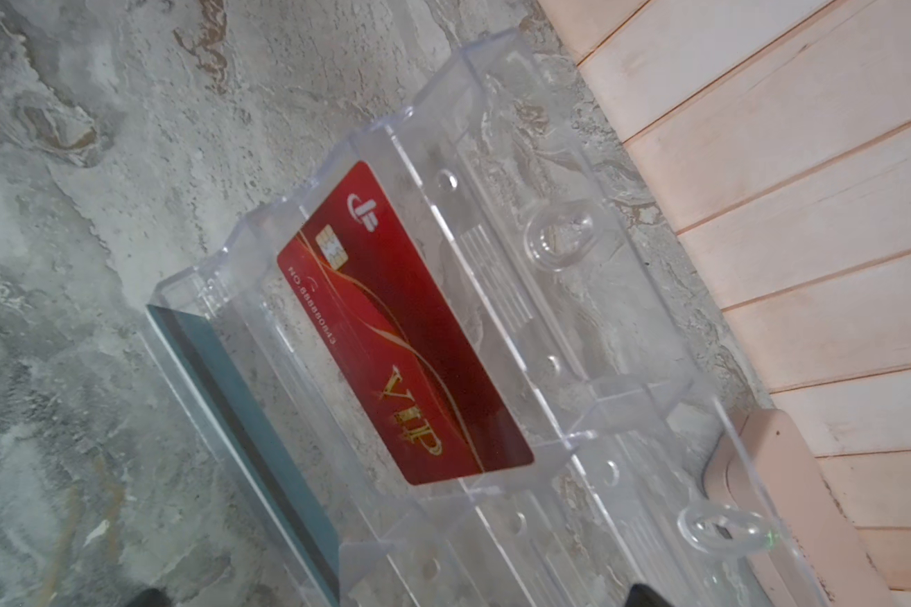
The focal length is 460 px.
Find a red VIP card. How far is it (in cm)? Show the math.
Pixel: (354, 270)
Endpoints: (319, 208), (473, 474)
Size in pixels = sqrt((473 - 319)^2 + (474 - 208)^2) = 307 px
True size ≈ 8.4 cm
Distance = focal length * true size / size in pixels = 460 * 8.4 / 307 = 12.6 cm
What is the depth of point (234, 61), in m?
0.191
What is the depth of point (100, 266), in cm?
15.2
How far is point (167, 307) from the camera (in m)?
0.160
